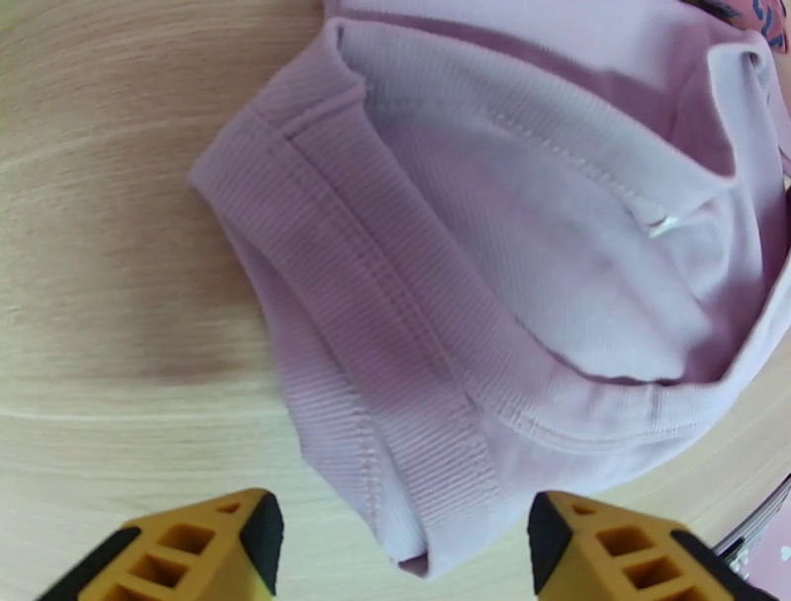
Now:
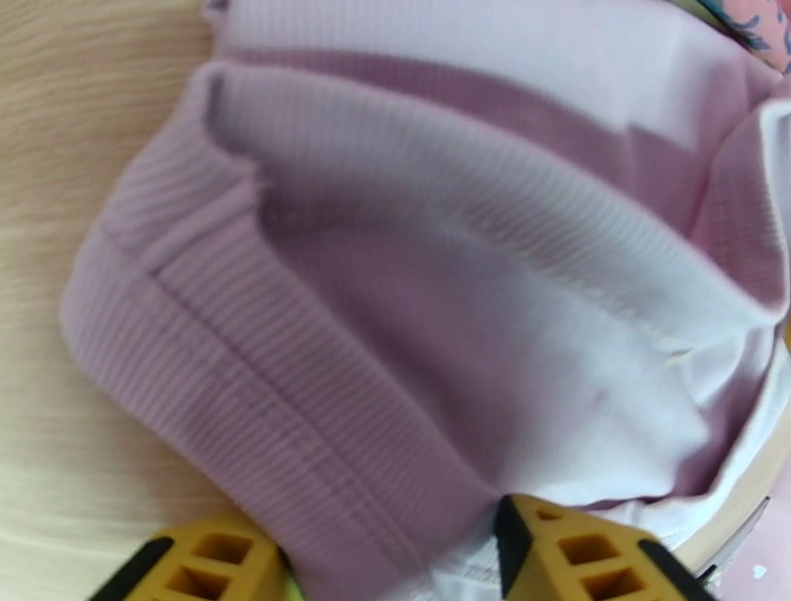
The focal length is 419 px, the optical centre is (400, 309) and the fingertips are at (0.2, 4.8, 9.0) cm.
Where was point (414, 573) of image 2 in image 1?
[451, 386]
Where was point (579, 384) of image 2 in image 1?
[586, 247]
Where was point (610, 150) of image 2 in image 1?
[591, 82]
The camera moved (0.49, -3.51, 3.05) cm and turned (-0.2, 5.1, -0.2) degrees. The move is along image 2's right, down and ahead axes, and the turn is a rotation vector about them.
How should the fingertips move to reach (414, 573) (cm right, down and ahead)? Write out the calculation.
Same point in image 1: (451, 386)
Lens distortion: too large to triangulate
Depth by eye ~ 7.5 cm
Right of the camera ~ 0.3 cm
Down from the camera ~ 5.6 cm
From the fingertips = (right, down, depth) - fingertips = (0.3, 5.6, 7.5) - (0.2, 4.8, 9.0) = (0.1, 0.8, -1.5) cm
Would closing now pinch that exact spot? yes
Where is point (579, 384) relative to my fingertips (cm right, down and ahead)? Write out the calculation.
Same point in image 1: (586, 247)
Lens distortion: too large to triangulate
Depth by eye ~ 9.1 cm
Right of the camera ~ 4.3 cm
Down from the camera ~ 1.8 cm
From the fingertips = (right, down, depth) - fingertips = (4.3, 1.8, 9.1) - (0.2, 4.8, 9.0) = (4.1, -3.0, 0.1) cm
Would closing now pinch that exact spot? no
